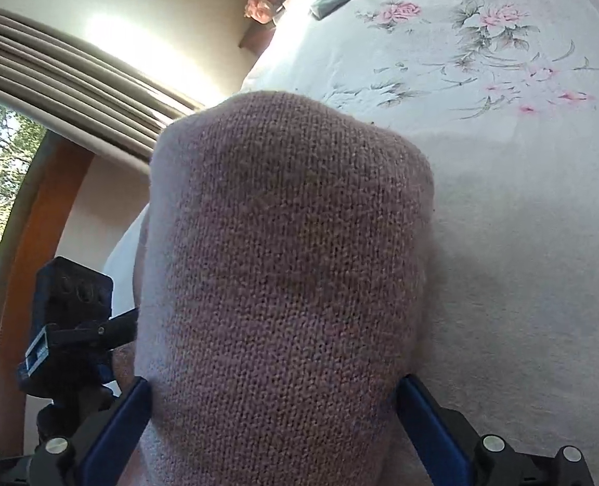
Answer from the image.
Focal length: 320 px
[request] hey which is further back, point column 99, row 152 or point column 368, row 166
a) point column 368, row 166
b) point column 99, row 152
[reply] b
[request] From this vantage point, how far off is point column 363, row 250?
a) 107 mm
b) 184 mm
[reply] a
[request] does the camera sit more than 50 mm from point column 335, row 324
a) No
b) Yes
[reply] b
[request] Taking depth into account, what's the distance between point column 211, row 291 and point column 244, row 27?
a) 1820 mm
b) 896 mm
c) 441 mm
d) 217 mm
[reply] a
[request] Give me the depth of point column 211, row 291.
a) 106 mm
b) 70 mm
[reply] a
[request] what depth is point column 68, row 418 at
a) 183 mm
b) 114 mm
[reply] a
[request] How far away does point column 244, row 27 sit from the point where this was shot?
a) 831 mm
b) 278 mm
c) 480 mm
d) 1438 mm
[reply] d
